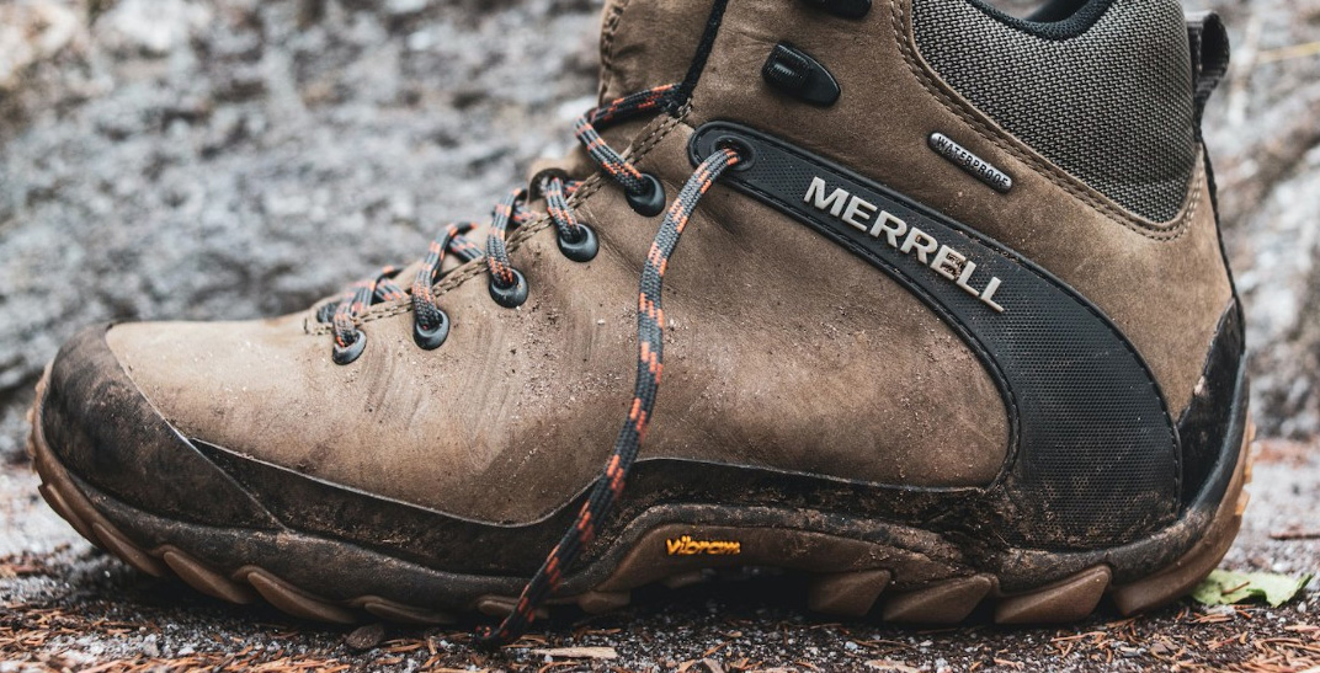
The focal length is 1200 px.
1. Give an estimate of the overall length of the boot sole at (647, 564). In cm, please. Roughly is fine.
29 cm.
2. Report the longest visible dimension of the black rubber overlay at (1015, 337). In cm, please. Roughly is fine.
15 cm.
